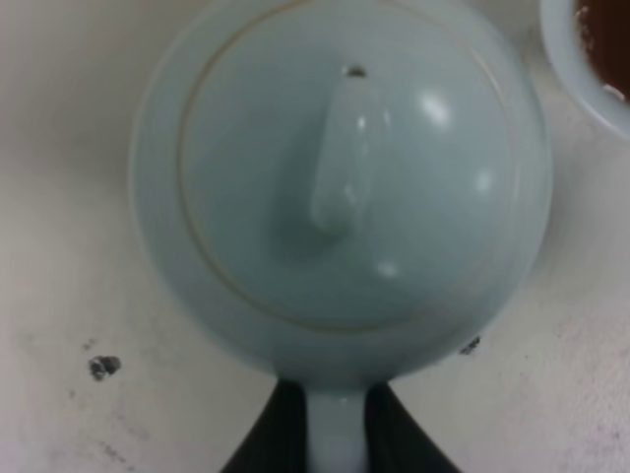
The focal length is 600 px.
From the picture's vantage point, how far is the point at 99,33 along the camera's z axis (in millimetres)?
182

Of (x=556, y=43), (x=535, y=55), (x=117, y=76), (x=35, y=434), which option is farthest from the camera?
(x=35, y=434)

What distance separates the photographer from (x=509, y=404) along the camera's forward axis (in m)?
0.169

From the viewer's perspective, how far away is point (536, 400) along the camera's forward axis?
167 millimetres

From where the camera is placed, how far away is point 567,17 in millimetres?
117

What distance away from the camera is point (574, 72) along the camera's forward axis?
11.7 cm

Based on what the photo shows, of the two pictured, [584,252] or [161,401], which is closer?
[584,252]

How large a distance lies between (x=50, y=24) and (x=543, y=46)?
0.144 m

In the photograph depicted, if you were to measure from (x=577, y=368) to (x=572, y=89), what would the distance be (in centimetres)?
8.2

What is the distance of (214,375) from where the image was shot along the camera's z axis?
18.9 centimetres

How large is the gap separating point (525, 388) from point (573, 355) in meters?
0.016

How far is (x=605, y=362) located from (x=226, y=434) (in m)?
0.114

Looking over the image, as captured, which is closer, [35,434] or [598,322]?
[598,322]

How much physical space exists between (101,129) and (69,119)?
1.1 centimetres

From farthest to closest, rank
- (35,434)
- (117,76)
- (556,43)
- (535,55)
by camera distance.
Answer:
(35,434), (117,76), (535,55), (556,43)

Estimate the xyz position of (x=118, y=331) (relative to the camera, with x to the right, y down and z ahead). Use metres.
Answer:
(-0.063, 0.031, 0.194)

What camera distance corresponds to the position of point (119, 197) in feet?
0.614

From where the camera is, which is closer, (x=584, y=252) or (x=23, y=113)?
(x=584, y=252)

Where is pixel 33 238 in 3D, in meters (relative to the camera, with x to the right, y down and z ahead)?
(-0.091, 0.001, 0.196)

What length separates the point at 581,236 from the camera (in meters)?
0.159

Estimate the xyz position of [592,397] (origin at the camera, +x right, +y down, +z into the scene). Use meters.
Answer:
(0.075, 0.044, 0.164)

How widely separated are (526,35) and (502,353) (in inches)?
3.33

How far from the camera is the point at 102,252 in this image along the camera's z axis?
19.1 centimetres
